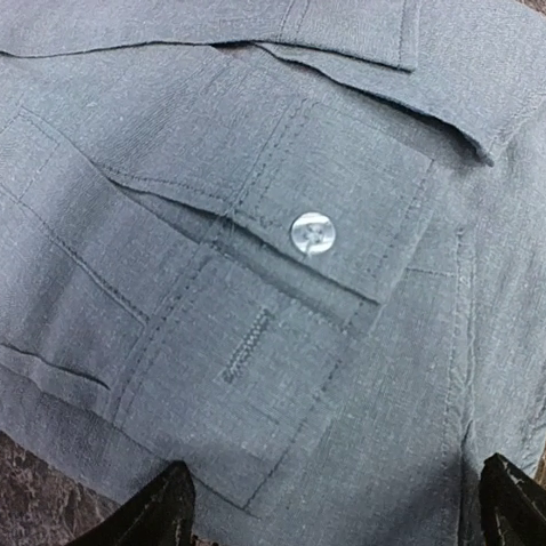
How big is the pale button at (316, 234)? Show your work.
True span ≈ 1.2 cm
Edge pixels: (290, 234), (335, 234)
Span in pixels = 335 - 290 = 45 px
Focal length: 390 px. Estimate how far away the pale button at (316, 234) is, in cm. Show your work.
Depth = focal length × true span / span in pixels = 390 × 1.2 / 45 = 10.4 cm
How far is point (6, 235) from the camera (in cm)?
9.8
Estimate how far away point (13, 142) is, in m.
0.102
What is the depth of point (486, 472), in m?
0.083
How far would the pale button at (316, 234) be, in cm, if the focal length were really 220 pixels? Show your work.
Depth = focal length × true span / span in pixels = 220 × 1.2 / 45 = 5.9 cm
